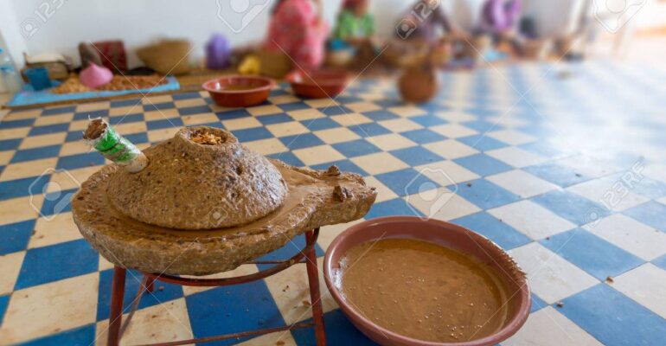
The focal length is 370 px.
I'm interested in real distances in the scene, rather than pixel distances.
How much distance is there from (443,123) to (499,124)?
1.65ft

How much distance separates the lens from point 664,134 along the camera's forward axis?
3100mm

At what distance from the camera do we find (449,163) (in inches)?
103

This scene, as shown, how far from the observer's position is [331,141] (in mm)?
2865

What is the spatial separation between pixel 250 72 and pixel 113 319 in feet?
11.0

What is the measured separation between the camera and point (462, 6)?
1543 millimetres

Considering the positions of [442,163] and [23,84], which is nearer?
[442,163]

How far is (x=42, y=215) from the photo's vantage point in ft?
6.20

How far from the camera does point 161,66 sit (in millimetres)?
4051

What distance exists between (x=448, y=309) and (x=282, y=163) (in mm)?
711

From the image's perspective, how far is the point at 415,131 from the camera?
3168 mm

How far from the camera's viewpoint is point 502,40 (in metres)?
1.44

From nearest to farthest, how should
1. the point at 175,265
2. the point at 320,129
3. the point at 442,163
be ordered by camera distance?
the point at 175,265 → the point at 442,163 → the point at 320,129

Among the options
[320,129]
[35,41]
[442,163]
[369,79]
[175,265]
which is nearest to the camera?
[175,265]

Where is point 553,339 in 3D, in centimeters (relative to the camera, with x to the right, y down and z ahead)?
(76, 58, 129)

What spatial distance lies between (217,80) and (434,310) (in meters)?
3.26

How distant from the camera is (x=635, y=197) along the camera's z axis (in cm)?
221

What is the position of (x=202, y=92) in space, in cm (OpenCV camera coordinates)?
(-139, -85, 396)

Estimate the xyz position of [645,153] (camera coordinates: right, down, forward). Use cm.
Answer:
(236, -15, 280)

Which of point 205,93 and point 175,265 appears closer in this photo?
point 175,265

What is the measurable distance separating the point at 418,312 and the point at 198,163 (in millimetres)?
785

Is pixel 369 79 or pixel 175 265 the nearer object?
pixel 175 265

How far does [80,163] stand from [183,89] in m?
1.75
